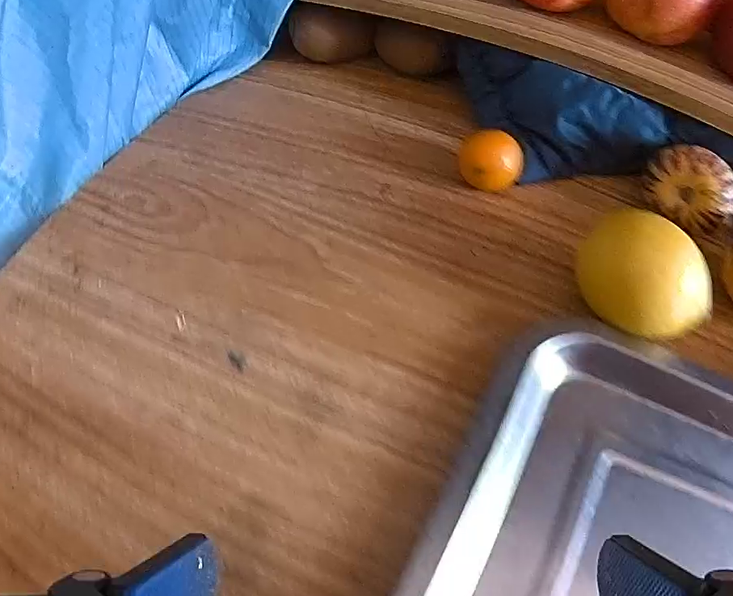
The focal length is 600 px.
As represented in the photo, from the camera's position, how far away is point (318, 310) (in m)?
0.283

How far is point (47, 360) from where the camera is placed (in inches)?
10.42

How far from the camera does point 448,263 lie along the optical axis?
0.987 feet

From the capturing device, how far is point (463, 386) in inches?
10.20

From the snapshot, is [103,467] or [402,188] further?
[402,188]

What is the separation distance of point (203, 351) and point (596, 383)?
0.180 meters

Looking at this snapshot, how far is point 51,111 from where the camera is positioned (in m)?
0.293

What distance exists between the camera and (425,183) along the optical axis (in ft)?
1.102

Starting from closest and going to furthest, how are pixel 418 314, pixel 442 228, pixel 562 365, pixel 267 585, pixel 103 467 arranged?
pixel 267 585, pixel 103 467, pixel 562 365, pixel 418 314, pixel 442 228

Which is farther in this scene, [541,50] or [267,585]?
[541,50]

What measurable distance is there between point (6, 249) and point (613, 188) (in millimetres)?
370

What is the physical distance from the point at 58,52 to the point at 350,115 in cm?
18.4

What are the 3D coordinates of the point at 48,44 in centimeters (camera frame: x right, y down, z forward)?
(-16.9, -14.1, 26.7)

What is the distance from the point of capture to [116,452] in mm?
238

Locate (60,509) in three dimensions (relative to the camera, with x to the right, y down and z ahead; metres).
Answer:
(-0.133, 0.085, 0.221)

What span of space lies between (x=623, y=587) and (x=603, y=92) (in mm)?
283

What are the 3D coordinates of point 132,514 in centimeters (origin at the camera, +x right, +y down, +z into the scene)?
(-9.8, 8.5, 22.1)

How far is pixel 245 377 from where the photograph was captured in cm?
26.1

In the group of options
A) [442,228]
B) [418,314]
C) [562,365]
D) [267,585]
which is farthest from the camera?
[442,228]

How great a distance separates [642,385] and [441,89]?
243 millimetres

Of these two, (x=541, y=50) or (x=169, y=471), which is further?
(x=541, y=50)

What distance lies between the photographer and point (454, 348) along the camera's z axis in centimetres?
27.1

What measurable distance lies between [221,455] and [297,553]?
53mm
